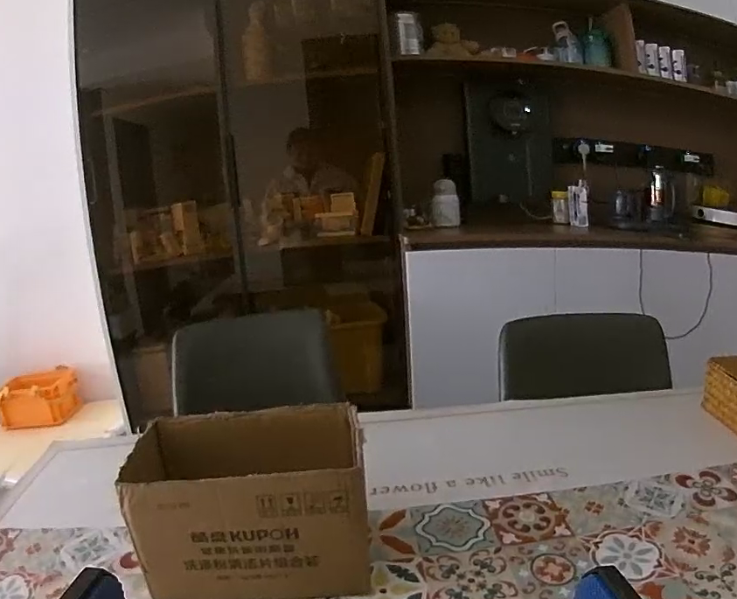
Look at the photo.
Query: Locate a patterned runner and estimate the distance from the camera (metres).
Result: (517, 560), 0.51 m
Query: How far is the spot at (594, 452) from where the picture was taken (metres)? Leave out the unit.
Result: 0.73
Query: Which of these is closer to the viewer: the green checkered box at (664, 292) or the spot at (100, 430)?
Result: not in frame
